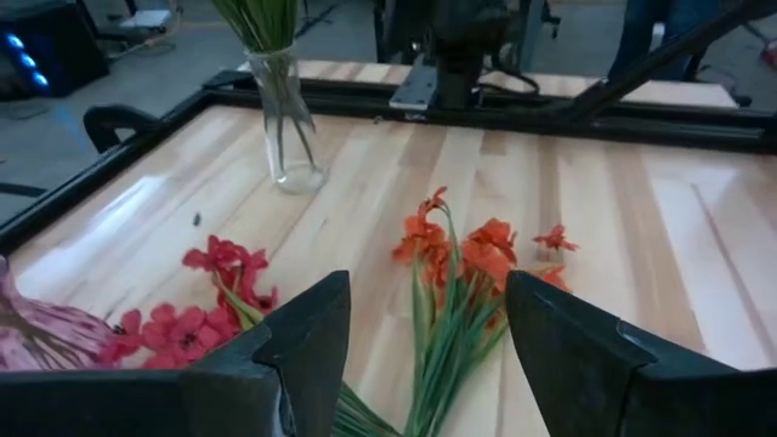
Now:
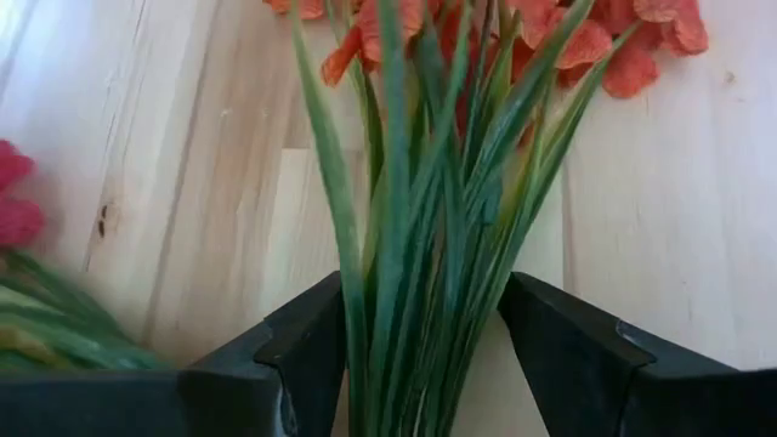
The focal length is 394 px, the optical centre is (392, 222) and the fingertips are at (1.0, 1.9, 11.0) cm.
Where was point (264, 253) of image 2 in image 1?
[369, 356]
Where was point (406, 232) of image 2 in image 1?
[443, 341]
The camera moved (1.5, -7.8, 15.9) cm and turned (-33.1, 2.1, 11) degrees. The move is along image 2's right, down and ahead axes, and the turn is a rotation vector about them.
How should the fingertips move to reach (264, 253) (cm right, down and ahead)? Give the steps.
Same point in image 1: (369, 356)
Lens distortion: small
With the camera's turn undone = (369, 356) rotated by (33.1, -2.1, -11) degrees = (358, 126)
Parallax in y = 126 − 253 = -127 px
Pixels from centre = 126 − 222 = -96 px
Depth = (focal length × move down − pixels from centre × move ahead) ÷ parallax = (394 × (-7.8) − (-96) × 15.9) ÷ (-127) = (-3073.2 − (-1526.4)) ÷ (-127) = -1546.8 ÷ (-127) = 12.2 cm
Right of the camera = (x − centre x) × depth ÷ focal length = (264 − 392) × 12.2 ÷ 394 = -4.0 cm
Down from the camera = (y − centre y) × depth ÷ focal length = (253 − 222) × 12.2 ÷ 394 = 1.0 cm
Offset = (right, down, depth) − fingertips = (-4.0, 1.0, 12.2) − (1.0, 1.9, 11.0) = (-5.0, -0.9, 1.2) cm
Would the fingertips close on that exact spot? maybe
